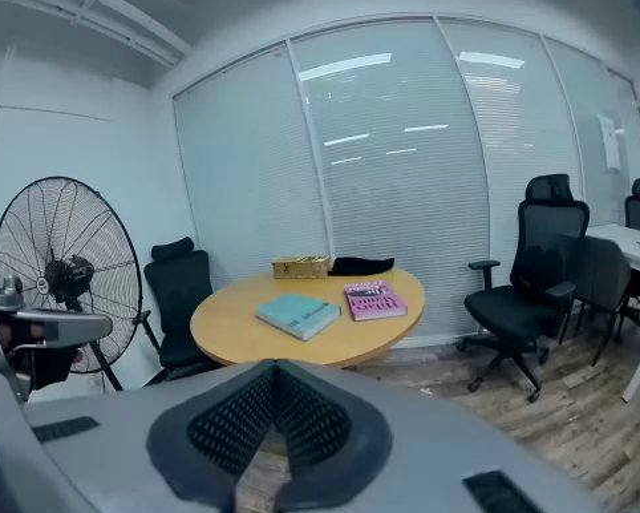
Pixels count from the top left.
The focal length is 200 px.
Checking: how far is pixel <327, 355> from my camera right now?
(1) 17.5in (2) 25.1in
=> 1
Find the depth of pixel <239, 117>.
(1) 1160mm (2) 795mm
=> 1
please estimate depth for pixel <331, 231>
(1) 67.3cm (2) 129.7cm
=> 2
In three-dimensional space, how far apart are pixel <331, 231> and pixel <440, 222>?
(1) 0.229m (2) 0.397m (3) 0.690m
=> 3
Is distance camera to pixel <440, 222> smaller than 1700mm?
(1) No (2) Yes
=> 2
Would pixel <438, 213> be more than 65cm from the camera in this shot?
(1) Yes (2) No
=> 1
